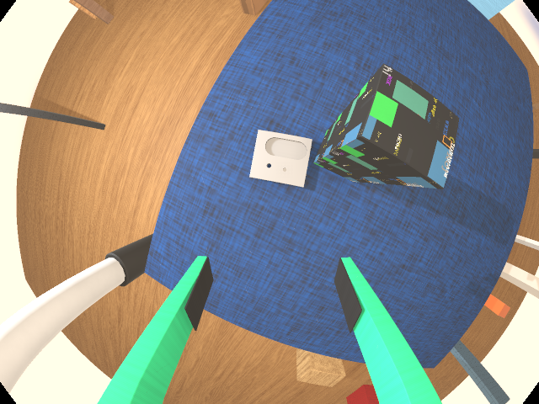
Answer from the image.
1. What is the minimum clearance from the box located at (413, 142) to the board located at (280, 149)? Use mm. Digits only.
9
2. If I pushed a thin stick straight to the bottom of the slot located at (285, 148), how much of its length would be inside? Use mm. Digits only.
6
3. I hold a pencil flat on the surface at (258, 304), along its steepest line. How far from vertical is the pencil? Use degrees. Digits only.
90
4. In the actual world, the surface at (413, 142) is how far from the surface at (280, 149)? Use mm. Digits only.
235
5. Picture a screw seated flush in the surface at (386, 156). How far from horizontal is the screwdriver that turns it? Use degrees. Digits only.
0
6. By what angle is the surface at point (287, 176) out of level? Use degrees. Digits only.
1
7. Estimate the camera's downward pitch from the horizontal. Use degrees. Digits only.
82
